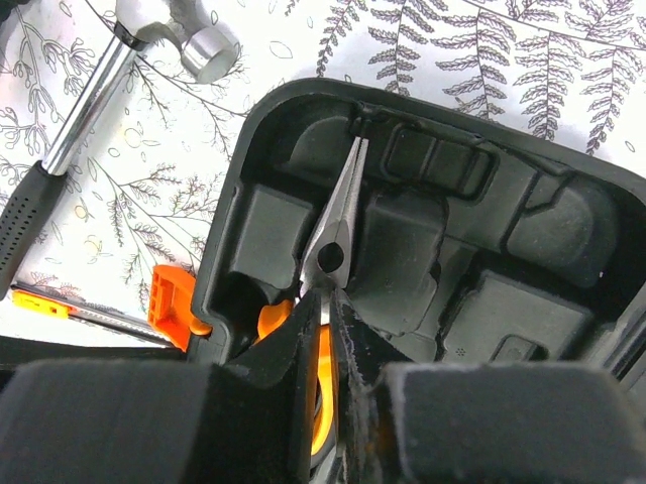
How far forward along the gripper's axis does the orange latch at (172, 317) sit relative to the gripper's fingertips, in millimetres? Digits only.
22
Quick one: fingertip distance to the hammer at (144, 20), in millimetres? Digits only.
123
For alignment with the orange latch at (172, 317), is a left correction of the hand required? Return a boolean.
True
